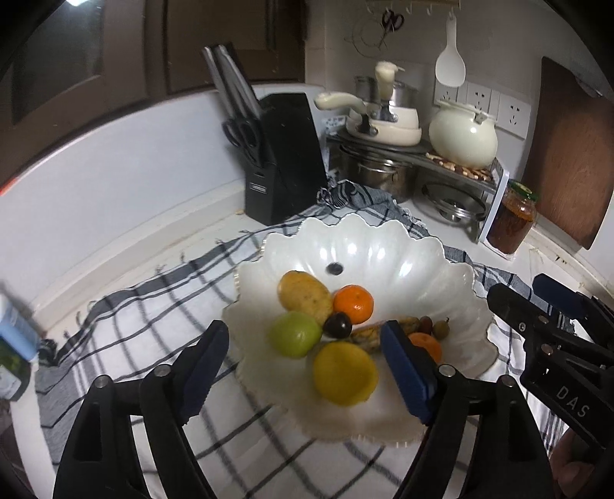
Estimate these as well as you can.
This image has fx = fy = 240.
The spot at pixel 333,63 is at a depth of 44 cm.
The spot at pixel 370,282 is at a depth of 31 cm.
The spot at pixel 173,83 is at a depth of 29 cm.
